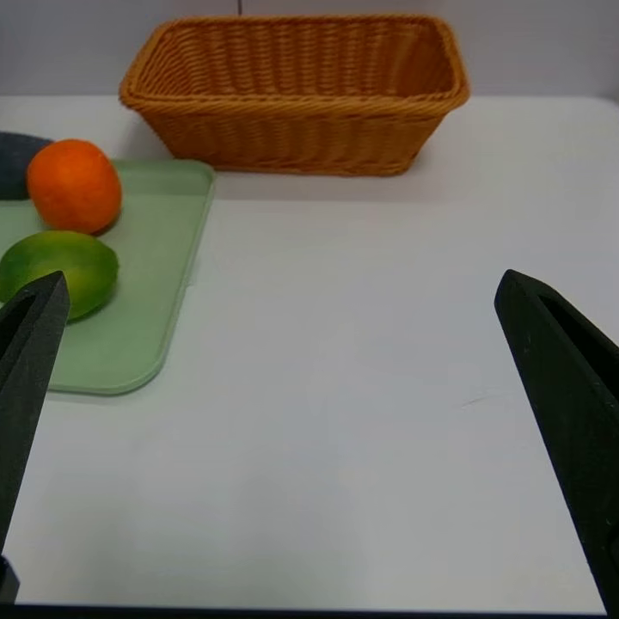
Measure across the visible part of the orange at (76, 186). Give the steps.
True span: about 6.9 cm
Edge pixels: (35, 207), (114, 168)
Span in the image = sqrt((114 - 35)^2 + (207 - 168)^2) = 88 px
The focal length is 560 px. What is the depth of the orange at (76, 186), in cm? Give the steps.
Distance = focal length * true span / span in the image = 560 * 6.9 / 88 = 43.9 cm
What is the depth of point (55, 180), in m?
0.421
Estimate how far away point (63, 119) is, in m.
0.632
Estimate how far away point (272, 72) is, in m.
0.595
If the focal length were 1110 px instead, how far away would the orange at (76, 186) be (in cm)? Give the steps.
Distance = focal length * true span / span in the image = 1110 * 6.9 / 88 = 87.0 cm
